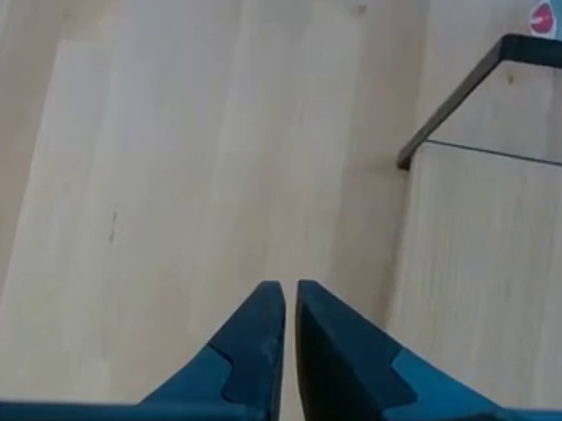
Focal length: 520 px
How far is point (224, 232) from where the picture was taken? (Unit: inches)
14.8 in

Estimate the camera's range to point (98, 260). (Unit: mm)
371 mm

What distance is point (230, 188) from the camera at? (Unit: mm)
380 mm

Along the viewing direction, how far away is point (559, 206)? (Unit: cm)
33.3 cm

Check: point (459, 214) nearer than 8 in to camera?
No

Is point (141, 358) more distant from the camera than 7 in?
Yes

